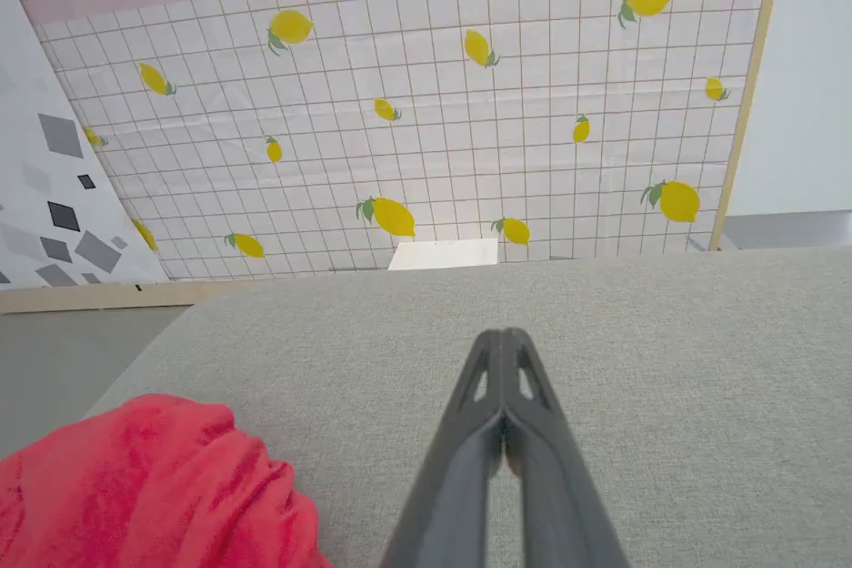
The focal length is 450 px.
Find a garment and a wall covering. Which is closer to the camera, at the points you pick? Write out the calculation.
Garment: pixel (142, 553), depth ≈ 18.6 cm
Wall covering: pixel (319, 130), depth ≈ 85.6 cm
Comparison: 18.6 < 85.6
Closer to the camera: garment
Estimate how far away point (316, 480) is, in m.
0.258
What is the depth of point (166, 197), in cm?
94.5
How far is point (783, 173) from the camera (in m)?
1.055
